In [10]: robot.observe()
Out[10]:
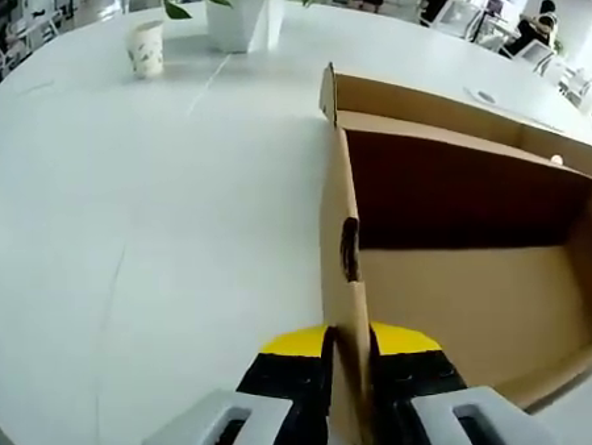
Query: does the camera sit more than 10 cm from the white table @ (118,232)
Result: yes
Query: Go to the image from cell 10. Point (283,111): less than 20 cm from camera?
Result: no
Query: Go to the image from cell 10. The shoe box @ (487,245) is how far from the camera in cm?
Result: 20.1 cm
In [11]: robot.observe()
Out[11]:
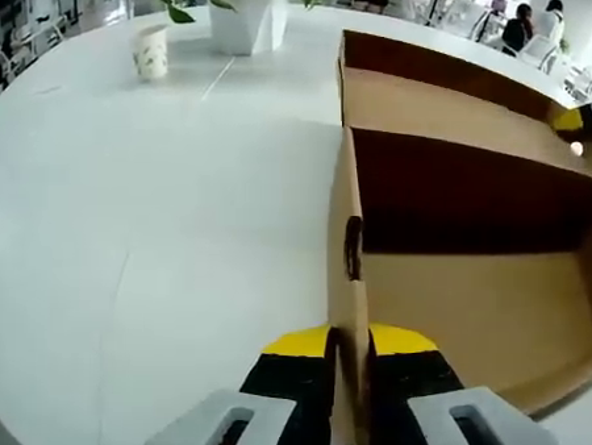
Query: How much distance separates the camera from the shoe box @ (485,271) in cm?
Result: 18.3 cm
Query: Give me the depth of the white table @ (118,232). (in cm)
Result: 21.0 cm
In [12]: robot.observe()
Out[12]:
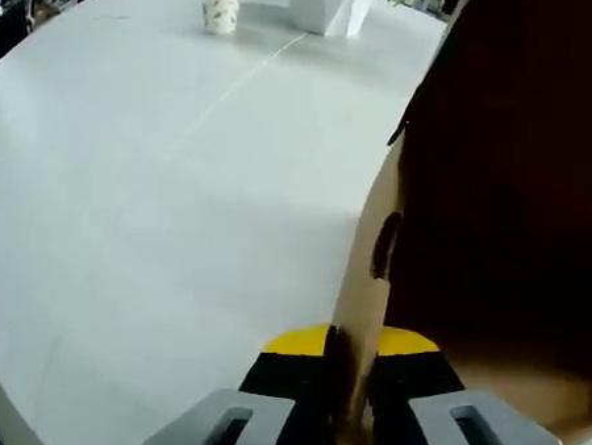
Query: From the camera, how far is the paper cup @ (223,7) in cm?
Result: 31.4 cm
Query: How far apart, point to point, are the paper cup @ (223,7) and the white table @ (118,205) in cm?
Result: 32.6 cm
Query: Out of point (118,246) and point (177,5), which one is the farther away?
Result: point (177,5)
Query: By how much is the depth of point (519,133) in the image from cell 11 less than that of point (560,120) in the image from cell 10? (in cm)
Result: 25.7 cm
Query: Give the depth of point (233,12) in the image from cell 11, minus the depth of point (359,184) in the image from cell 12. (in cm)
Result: 11.9 cm
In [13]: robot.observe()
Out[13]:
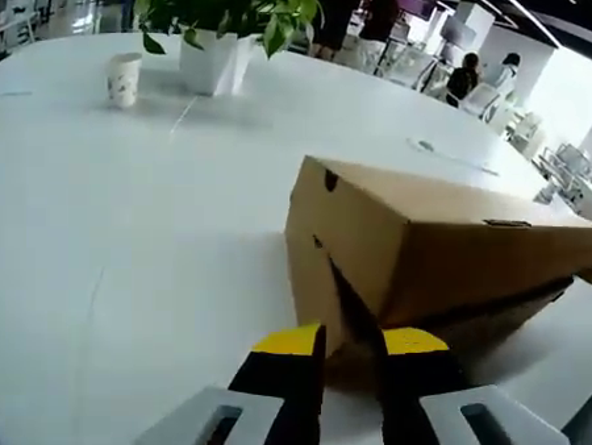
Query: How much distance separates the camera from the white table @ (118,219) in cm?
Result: 24.2 cm
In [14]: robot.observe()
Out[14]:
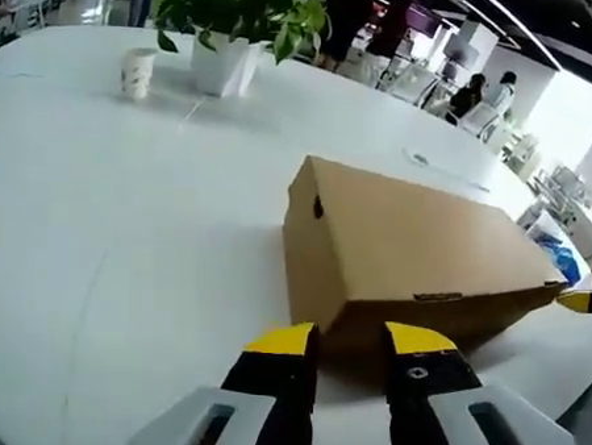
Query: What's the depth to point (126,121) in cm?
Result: 35.4 cm
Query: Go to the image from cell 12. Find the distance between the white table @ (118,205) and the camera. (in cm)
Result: 19.2 cm
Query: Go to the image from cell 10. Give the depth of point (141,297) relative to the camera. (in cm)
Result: 17.5 cm
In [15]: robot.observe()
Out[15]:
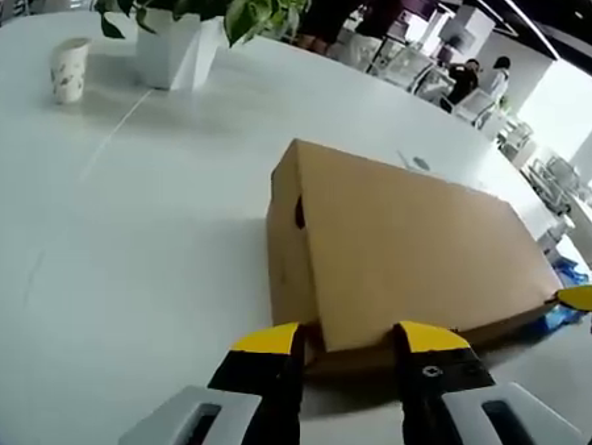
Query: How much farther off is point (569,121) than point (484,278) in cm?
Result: 264.6 cm
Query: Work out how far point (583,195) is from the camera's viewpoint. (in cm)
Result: 248.4 cm
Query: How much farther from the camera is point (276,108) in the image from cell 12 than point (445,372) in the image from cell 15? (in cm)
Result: 20.1 cm
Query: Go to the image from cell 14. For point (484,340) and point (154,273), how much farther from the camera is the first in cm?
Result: 3.6 cm
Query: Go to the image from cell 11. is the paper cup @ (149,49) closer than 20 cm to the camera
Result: no
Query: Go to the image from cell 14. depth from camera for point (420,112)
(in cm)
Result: 101.6 cm
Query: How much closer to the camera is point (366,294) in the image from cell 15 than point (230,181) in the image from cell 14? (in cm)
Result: 20.6 cm
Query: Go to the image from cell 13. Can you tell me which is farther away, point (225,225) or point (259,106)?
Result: point (259,106)
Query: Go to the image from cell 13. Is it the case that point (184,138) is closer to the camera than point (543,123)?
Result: yes
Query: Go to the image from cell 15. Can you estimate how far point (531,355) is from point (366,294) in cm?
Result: 31.8 cm
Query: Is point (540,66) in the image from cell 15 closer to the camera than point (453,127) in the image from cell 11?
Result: no
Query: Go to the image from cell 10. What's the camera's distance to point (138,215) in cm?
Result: 21.6 cm
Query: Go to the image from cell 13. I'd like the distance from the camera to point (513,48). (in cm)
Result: 374.2 cm
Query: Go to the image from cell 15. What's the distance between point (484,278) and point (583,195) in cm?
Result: 479.1 cm
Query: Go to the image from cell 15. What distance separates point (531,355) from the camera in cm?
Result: 23.2 cm
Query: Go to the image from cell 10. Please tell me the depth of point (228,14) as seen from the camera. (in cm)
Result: 35.0 cm
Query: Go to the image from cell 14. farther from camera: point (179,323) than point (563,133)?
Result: no
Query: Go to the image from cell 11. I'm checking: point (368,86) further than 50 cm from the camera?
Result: no
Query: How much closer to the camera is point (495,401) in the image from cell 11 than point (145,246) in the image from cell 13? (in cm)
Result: 18.6 cm
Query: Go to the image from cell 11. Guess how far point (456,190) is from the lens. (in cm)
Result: 16.6 cm
